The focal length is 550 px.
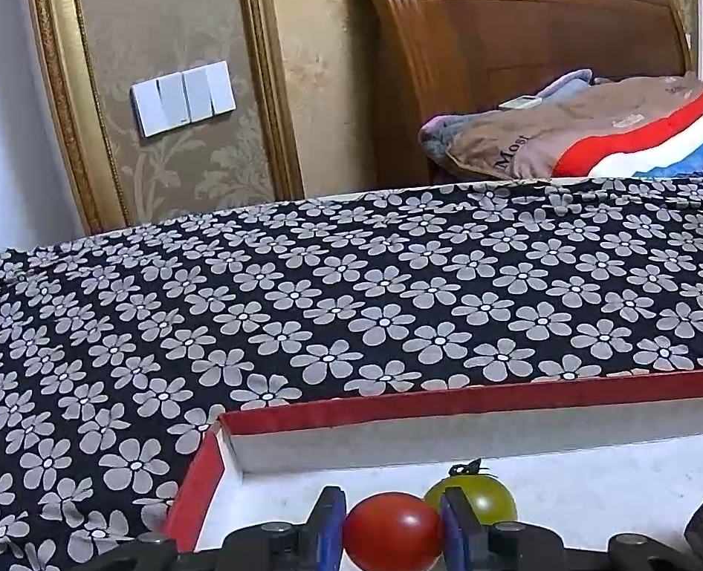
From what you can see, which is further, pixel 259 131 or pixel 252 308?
pixel 259 131

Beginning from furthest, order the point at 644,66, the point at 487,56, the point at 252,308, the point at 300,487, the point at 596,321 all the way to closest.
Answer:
the point at 644,66, the point at 487,56, the point at 252,308, the point at 596,321, the point at 300,487

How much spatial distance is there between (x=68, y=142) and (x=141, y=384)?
61.2 centimetres

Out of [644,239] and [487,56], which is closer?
[644,239]

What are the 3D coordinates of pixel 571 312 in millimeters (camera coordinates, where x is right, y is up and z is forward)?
(132, -14, 318)

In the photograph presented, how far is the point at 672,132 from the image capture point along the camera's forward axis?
114.0 centimetres

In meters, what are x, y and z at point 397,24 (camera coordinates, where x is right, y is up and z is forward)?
(0.084, 0.530, 1.035)

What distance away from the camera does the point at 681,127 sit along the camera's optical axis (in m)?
1.187

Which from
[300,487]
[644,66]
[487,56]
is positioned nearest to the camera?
[300,487]

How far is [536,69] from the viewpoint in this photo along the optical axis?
1334mm

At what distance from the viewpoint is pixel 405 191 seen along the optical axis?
20.46 inches

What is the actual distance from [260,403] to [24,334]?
0.243 m

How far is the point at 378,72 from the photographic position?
1.127m

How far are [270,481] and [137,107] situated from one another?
2.506 ft

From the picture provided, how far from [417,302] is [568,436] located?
5.99 inches

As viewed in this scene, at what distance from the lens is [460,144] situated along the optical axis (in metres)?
1.021

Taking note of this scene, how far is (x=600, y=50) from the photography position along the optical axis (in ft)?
5.052

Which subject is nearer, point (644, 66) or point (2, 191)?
point (2, 191)

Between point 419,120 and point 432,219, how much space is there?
69.3 centimetres

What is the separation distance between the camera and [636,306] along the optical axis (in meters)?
0.316

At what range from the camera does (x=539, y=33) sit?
1.339 metres

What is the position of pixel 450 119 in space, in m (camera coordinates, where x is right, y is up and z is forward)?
(0.195, 0.342, 1.090)

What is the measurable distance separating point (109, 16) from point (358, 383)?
30.27 inches
